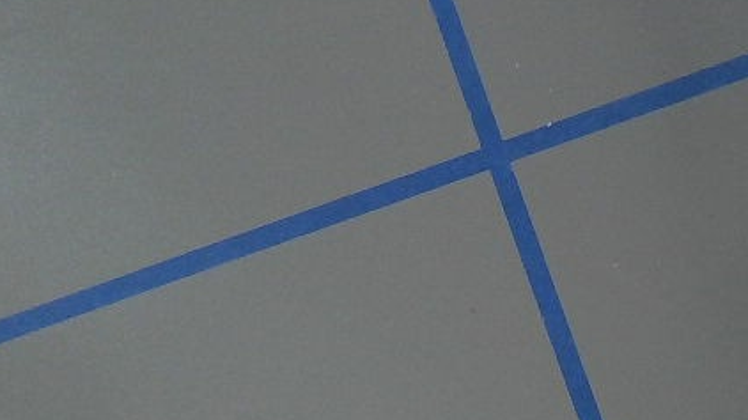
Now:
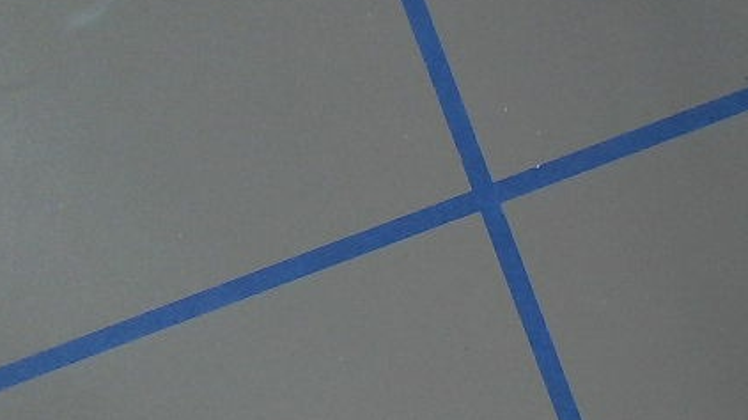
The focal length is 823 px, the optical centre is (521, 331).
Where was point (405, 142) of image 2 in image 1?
[413, 97]
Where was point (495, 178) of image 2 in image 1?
[505, 136]
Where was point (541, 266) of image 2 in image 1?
[551, 228]
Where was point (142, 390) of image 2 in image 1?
[140, 348]
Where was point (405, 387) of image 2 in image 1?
[409, 349]
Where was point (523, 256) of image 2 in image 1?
[533, 217]
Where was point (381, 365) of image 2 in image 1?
[386, 327]
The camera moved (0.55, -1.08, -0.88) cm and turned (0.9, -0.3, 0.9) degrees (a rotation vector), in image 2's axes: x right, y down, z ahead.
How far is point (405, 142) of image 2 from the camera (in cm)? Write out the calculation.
Match in image 1: (413, 97)
Lens distortion: small
Corrected for the turn = (413, 97) rotated by (-0.9, 0.3, -0.9) degrees = (414, 113)
Shift in y = 113 − 142 = -29 px
Pixels from centre = 113 − 331 = -218 px
Depth = (focal length × move down − pixels from centre × move ahead) / shift = (823 × (-1.08) − (-218) × (-0.88)) / (-29) = (-888.84 − 191.84) / (-29) = -1080.68 / (-29) = 37.3 cm
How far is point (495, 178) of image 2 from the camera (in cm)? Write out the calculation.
Match in image 1: (505, 136)
Lens distortion: small
Corrected for the turn = (505, 136) rotated by (-0.9, 0.3, -0.9) degrees = (506, 150)
Shift in y = 150 − 178 = -28 px
Pixels from centre = 150 − 331 = -181 px
Depth = (focal length × move down − pixels from centre × move ahead) / shift = (823 × (-1.08) − (-181) × (-0.88)) / (-28) = (-888.84 − 159.28) / (-28) = -1048.12 / (-28) = 37.4 cm
